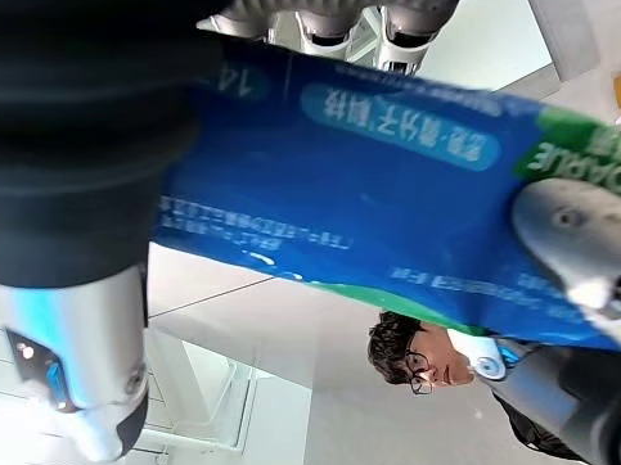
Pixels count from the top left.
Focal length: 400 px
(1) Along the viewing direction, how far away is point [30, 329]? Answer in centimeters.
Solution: Around 6.5 cm
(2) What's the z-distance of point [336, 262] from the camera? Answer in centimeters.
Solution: Around 12.0 cm
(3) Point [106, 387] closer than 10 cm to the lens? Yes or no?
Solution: Yes
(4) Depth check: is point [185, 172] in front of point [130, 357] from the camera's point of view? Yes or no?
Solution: No
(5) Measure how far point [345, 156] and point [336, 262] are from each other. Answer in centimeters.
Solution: Around 3.1 cm
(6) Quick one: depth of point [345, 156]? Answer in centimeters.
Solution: Around 10.9 cm
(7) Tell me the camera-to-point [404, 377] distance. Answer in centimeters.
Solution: Around 84.1 cm
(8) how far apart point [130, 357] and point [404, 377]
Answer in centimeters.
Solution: Around 84.6 cm
